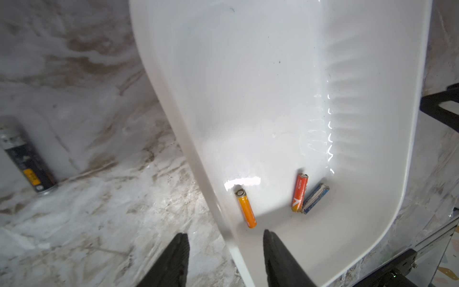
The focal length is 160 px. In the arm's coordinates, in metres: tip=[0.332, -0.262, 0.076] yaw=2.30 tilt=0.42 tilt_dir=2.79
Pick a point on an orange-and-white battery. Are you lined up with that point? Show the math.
Orange-and-white battery: pixel (241, 195)
Spot straight below the gripper: (202, 189)
Gap right in the picture: about 0.037 m
Gap up in the picture: about -0.010 m
Picture right, in the arm's axes = (cos(yaw), sin(yaw)) = (cos(2.30), sin(2.30)) = (-0.666, 0.746)
Picture up, in the arm's axes = (-sin(yaw), cos(yaw)) = (-0.746, -0.666)
Move = gap right * picture right + gap up * picture up = 0.037 * (-0.666, 0.746) + (-0.010) * (-0.746, -0.666) = (-0.017, 0.034) m
New position = tip + move = (0.332, -0.262) + (-0.017, 0.034) = (0.315, -0.228) m
Distance to move = sqrt((-0.017)^2 + 0.034^2) = 0.038 m
Lined up (within 0.02 m)? 0.038 >= 0.02, so no
